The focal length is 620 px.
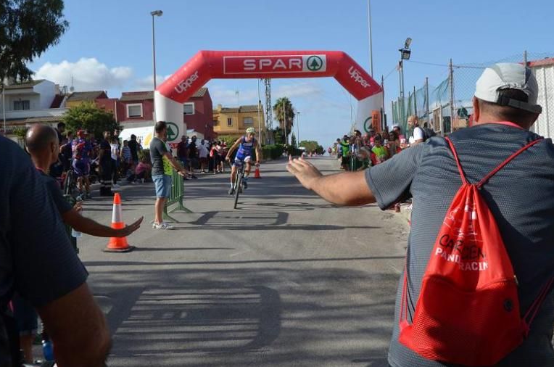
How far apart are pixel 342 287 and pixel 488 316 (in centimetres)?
488

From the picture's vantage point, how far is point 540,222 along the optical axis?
6.51ft

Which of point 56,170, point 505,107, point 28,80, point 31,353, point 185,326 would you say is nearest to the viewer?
point 505,107

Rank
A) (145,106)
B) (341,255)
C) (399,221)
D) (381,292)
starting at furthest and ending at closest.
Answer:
(145,106) > (399,221) > (341,255) > (381,292)

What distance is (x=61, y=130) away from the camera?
1731cm

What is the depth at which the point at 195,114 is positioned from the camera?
234 feet

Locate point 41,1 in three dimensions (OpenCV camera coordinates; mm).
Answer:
(-8073, -6238, 21344)

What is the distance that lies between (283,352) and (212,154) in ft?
83.3

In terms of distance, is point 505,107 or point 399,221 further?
point 399,221

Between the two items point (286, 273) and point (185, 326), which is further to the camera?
point (286, 273)

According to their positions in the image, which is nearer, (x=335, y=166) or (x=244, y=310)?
(x=244, y=310)

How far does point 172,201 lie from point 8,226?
36.9 feet

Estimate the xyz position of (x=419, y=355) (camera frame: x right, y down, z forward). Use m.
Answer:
(0.47, 0.56, 2.02)

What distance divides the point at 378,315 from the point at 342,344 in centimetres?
90

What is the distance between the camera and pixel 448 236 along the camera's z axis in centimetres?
195

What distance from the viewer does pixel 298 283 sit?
685 centimetres

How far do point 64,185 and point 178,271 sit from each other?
790 centimetres

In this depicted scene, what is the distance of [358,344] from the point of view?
4862mm

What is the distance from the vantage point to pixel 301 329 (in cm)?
526

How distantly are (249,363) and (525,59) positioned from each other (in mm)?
7252

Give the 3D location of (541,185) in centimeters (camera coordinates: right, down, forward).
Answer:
(87, 1, 200)

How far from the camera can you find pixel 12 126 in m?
56.6

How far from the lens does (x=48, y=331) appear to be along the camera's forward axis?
4.81 feet
